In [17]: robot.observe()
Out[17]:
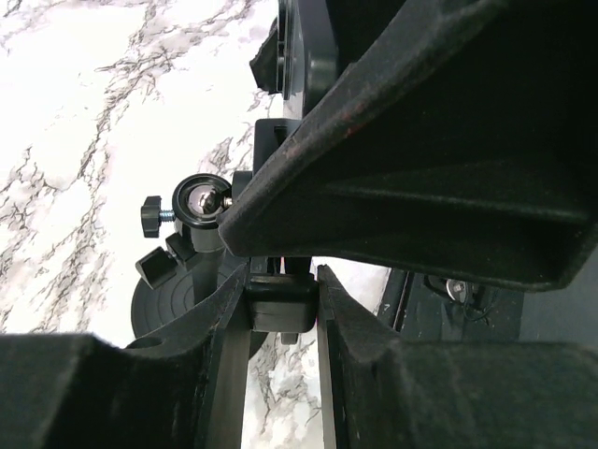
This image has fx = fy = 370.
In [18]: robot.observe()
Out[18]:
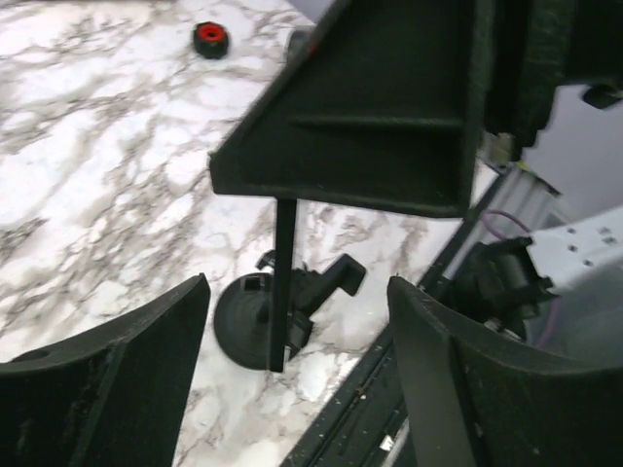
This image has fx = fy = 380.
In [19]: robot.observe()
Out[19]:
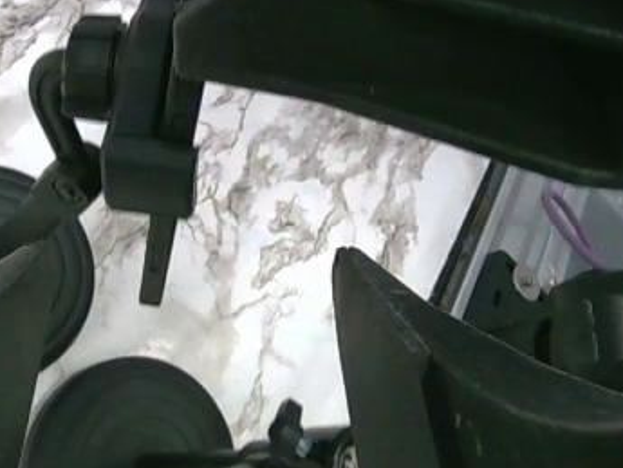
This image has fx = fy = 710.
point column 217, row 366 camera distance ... 16.0 in
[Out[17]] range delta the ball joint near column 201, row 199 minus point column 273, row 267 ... 1.0 in
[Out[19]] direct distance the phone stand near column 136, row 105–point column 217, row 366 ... 10.5 in
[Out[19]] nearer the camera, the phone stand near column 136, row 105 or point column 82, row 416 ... The phone stand near column 136, row 105
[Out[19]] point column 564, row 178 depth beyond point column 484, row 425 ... 1.9 in
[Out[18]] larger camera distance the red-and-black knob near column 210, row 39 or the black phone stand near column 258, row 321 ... The red-and-black knob
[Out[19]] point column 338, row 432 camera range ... 9.0 in
